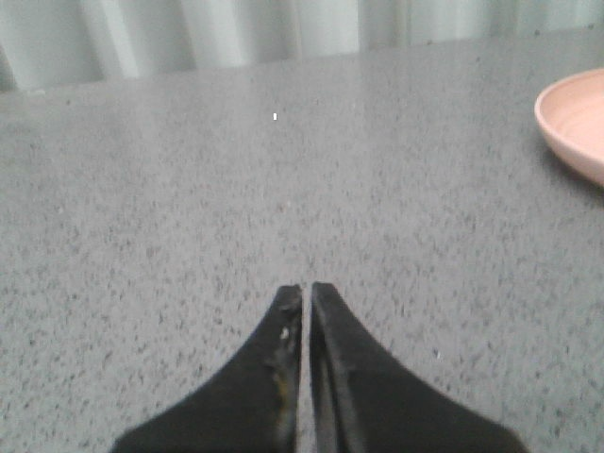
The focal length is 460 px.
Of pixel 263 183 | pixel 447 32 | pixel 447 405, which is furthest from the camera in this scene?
pixel 447 32

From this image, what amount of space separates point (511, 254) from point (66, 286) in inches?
8.71

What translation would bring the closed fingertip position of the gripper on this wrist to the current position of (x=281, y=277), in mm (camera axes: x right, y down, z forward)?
(-10, 1, 109)

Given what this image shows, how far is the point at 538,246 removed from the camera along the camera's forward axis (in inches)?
8.76

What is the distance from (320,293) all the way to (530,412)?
0.095 meters

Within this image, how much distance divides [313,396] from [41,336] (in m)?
0.161

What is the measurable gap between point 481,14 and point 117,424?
583 mm

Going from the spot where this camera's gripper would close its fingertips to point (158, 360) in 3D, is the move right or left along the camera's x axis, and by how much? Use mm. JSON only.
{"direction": "left", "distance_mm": 58}

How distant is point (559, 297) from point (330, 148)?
0.647 ft

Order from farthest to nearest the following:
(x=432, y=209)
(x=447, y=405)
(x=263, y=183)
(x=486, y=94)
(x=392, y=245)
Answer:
(x=486, y=94) > (x=263, y=183) > (x=432, y=209) > (x=392, y=245) > (x=447, y=405)

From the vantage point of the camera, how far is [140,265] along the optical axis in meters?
0.249

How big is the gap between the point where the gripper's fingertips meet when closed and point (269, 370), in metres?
0.044

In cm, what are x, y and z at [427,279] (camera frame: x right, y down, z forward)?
(5.7, 3.3, 21.2)

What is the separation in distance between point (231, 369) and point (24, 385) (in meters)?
0.158

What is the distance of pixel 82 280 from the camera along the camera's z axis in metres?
0.243

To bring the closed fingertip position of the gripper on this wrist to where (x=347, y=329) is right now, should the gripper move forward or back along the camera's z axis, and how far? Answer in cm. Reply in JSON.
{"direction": "back", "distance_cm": 2.8}

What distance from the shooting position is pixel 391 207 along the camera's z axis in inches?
10.58

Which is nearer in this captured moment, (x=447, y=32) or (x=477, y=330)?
(x=477, y=330)

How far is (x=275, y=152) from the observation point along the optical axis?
1.172ft

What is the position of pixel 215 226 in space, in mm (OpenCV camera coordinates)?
(-51, 11, 273)

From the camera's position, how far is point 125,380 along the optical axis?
0.602ft

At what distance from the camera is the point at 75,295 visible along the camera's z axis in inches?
9.18

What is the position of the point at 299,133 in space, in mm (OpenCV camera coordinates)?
(-3, -61, 386)

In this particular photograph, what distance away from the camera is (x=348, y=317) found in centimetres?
9.4

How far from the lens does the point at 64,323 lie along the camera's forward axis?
0.217m

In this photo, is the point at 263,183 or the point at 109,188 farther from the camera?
the point at 109,188
